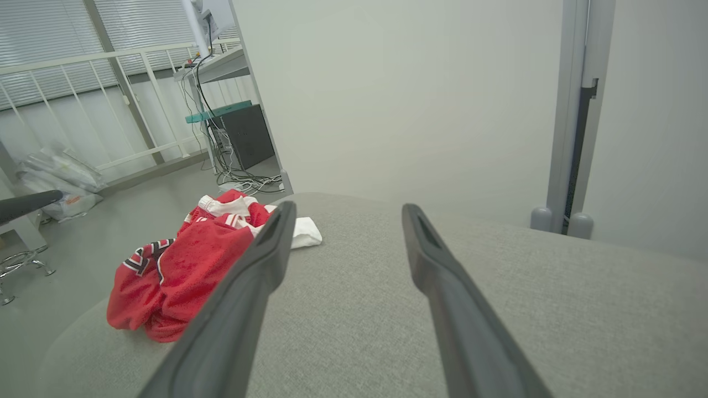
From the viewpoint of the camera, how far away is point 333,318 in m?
0.263

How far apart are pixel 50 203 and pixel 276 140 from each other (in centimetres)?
257.1

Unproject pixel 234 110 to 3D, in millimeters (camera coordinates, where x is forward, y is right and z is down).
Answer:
(2180, -958, -693)

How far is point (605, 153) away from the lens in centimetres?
48.0

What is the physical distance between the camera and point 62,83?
2245 mm

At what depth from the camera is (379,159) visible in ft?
2.767

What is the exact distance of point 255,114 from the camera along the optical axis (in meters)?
2.365

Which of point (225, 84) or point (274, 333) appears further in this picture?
point (225, 84)

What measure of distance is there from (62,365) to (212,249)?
0.736ft

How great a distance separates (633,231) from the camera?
1.632 feet

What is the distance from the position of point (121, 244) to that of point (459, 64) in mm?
2181

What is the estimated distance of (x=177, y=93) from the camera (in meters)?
2.797

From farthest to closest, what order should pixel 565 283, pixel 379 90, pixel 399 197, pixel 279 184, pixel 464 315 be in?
pixel 279 184 → pixel 399 197 → pixel 379 90 → pixel 565 283 → pixel 464 315

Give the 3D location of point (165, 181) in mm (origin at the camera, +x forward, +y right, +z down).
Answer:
(2809, -1971, -156)

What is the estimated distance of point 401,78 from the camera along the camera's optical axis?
68.1 cm

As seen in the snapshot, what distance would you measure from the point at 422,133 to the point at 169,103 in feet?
10.059

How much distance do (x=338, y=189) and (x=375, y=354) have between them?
2.757 ft

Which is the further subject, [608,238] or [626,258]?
[608,238]

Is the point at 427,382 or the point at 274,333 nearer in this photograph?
the point at 427,382

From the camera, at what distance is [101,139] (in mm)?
2535

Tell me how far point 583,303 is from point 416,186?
1.901ft

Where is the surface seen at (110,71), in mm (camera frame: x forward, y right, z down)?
(2455, -2290, -1180)

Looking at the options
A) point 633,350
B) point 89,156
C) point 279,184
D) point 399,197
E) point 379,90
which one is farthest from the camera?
point 89,156
